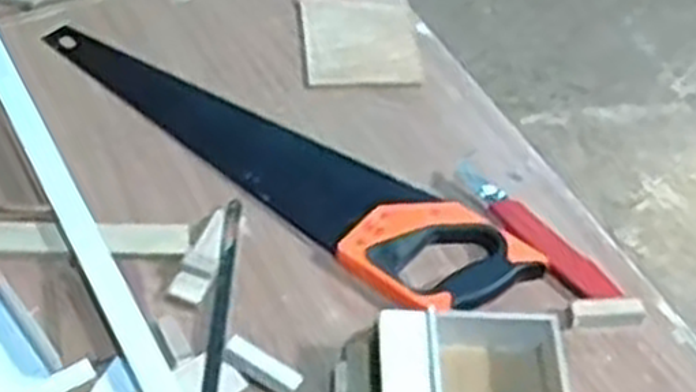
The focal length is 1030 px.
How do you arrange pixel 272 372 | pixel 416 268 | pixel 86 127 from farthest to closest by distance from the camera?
1. pixel 86 127
2. pixel 416 268
3. pixel 272 372

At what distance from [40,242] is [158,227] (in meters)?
0.101

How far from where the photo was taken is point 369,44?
1068 millimetres

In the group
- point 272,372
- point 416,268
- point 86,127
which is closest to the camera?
point 272,372

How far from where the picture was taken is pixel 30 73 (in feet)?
3.324

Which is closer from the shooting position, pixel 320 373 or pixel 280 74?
pixel 320 373

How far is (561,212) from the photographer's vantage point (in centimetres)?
94.9

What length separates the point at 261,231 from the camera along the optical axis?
35.29 inches

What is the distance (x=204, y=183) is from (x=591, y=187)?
1219mm

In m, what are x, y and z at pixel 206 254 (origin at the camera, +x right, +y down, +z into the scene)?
(-0.116, 0.048, 0.851)

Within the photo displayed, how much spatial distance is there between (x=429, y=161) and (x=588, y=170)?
1.114 meters

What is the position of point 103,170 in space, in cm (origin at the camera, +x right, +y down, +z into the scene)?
(-22.1, -2.3, 93.1)

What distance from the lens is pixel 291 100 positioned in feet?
3.335

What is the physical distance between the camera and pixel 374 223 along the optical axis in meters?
0.903

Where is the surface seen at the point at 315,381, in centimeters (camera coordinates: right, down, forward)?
(-2.5, 14.3, 80.2)

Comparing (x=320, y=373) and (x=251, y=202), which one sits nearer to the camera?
(x=320, y=373)

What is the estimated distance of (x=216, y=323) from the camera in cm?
82.0

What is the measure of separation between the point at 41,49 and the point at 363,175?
1.173 feet

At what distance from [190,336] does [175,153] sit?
0.198 meters

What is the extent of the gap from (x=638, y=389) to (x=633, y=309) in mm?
66

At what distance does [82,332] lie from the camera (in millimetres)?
809

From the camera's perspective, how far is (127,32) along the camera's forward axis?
106.0cm

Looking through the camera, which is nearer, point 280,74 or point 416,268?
point 416,268
